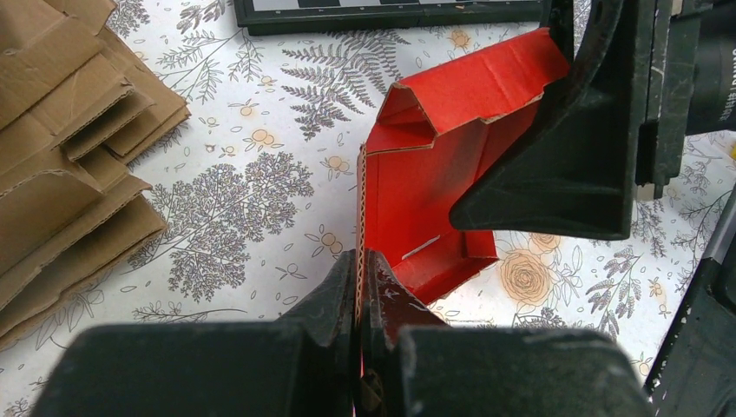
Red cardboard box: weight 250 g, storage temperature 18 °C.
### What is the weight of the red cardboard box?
The red cardboard box weighs 250 g.

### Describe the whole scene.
A red cardboard box with its flaps open is held by black gripper parts in the middle of the view. Folded brown cardboard lies at the left, and part of a black-framed checkered board shows at the top. The surface underneath is white with a printed pattern of leaves, ferns and flowers.

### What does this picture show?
A black gripper holds an open red cardboard box over a table covering printed with plants and flowers, with brown cardboard off to the left.

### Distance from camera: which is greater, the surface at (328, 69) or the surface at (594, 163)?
the surface at (328, 69)

